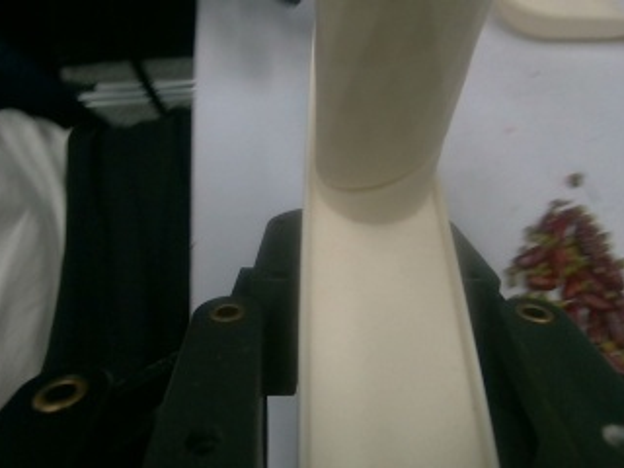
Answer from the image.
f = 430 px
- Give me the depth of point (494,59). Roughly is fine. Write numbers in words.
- twenty-nine centimetres
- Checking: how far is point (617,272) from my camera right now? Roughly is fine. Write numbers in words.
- nineteen centimetres
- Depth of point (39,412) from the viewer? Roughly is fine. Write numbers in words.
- six centimetres
